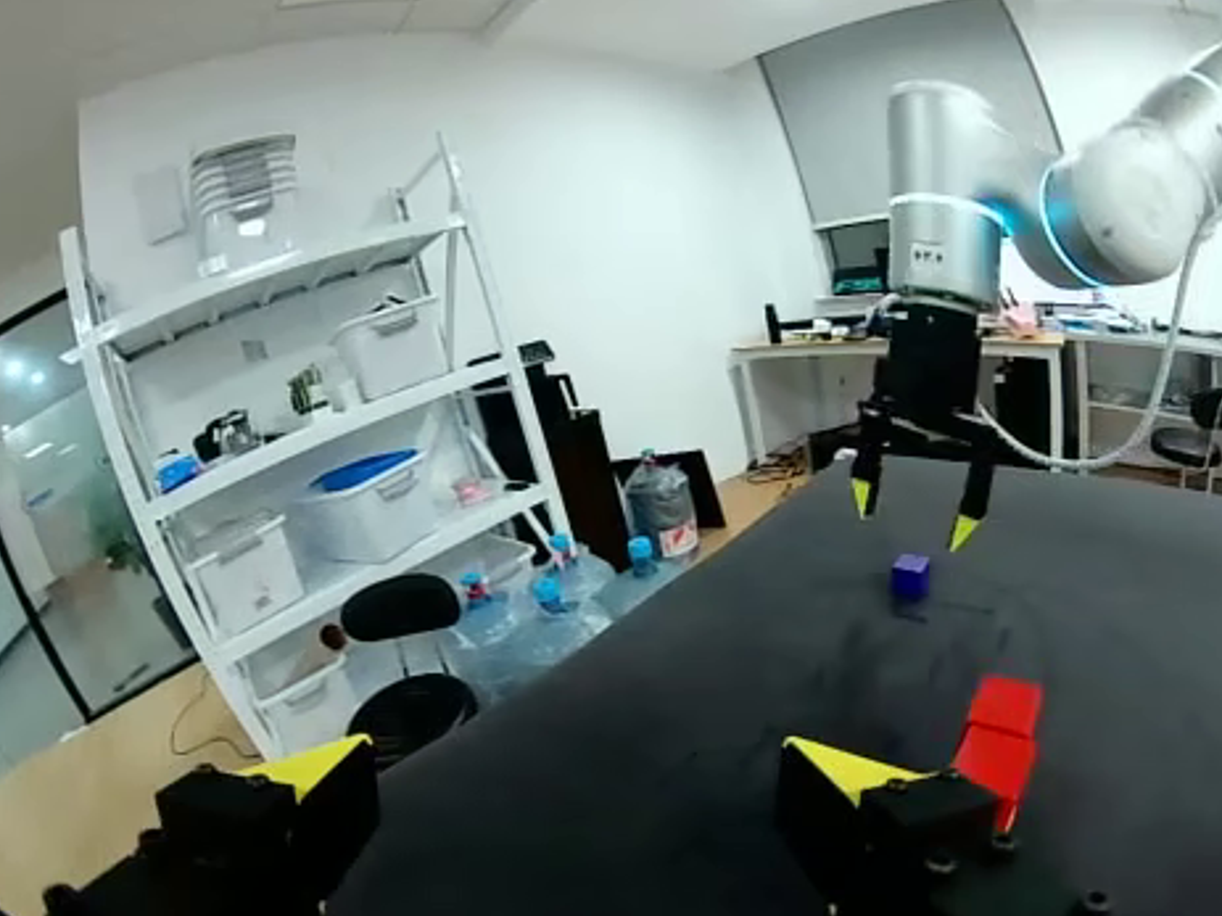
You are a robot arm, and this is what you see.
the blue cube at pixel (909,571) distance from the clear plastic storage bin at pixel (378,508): 1231 mm
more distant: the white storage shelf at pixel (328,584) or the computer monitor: the computer monitor
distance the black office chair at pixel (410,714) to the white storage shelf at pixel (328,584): 454 mm
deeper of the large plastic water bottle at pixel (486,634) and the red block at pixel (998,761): the large plastic water bottle
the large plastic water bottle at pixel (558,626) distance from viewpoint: 1302 mm
